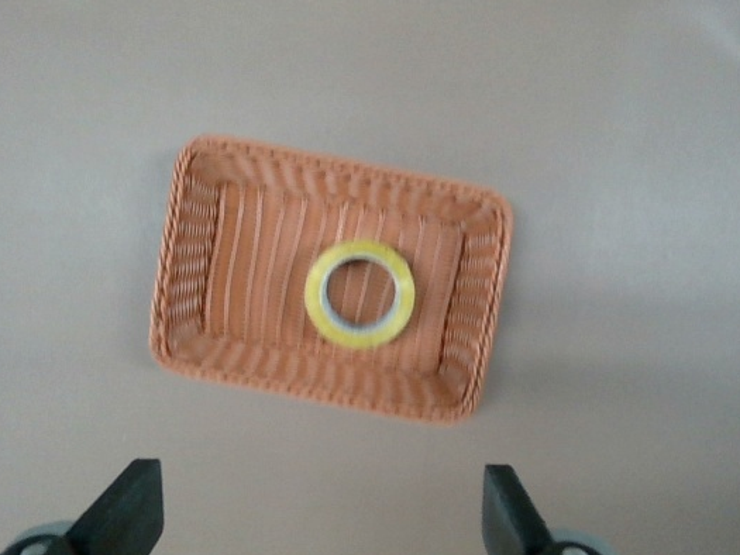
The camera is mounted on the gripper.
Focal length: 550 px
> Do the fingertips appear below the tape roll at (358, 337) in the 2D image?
Yes.
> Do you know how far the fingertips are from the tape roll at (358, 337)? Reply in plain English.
My estimate: 43 centimeters.
